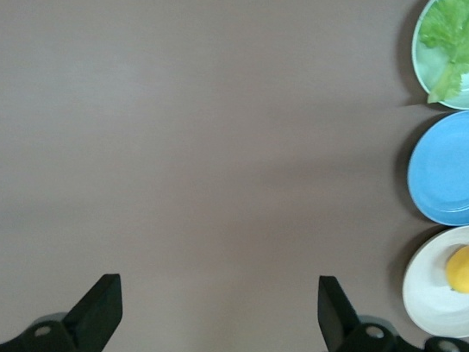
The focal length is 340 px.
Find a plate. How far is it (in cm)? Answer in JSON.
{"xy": [460, 165], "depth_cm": 56.4}
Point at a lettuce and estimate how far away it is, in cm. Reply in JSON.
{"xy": [453, 27], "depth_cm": 50.1}
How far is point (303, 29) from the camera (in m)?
0.514
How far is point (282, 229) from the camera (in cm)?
58.7
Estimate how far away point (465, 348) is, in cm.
9.5
